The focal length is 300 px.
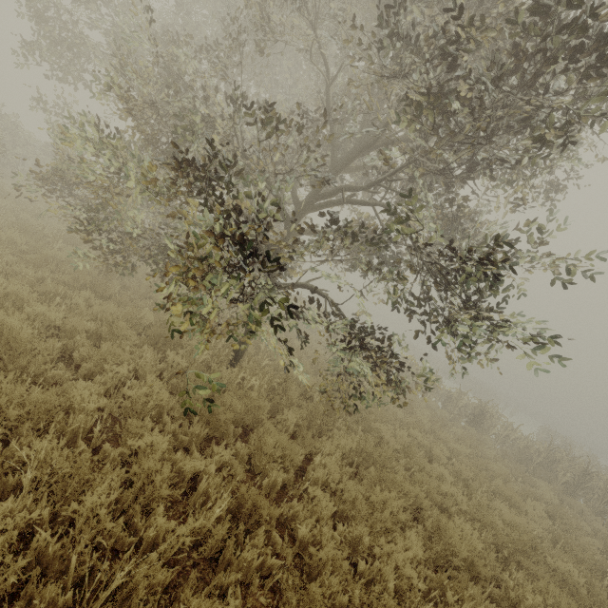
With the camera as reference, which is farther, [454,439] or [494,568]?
[454,439]

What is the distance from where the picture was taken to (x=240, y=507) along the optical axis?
3.73 m

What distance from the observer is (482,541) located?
5.43m

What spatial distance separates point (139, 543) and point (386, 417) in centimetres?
728

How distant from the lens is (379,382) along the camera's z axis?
6.08m

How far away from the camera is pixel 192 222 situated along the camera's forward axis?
3.90 metres

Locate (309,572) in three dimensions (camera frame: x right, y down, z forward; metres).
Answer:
(0.06, 3.14, 3.55)

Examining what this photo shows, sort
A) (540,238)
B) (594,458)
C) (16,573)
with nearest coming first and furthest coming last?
1. (16,573)
2. (540,238)
3. (594,458)

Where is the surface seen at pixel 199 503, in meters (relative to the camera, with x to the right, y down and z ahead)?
(-1.21, 2.31, 3.54)

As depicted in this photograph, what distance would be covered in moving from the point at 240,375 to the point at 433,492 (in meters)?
4.73

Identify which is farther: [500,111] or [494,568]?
[494,568]

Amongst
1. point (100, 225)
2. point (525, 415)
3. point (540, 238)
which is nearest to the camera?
point (540, 238)

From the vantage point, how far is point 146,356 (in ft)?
19.1

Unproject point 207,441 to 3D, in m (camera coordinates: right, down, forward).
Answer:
(-1.57, 2.24, 4.95)

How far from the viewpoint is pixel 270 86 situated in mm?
11781

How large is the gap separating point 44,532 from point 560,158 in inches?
312

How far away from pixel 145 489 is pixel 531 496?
11.3m

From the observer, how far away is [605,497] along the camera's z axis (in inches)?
465

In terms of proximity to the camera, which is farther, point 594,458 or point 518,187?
point 594,458

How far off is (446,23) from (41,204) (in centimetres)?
1503
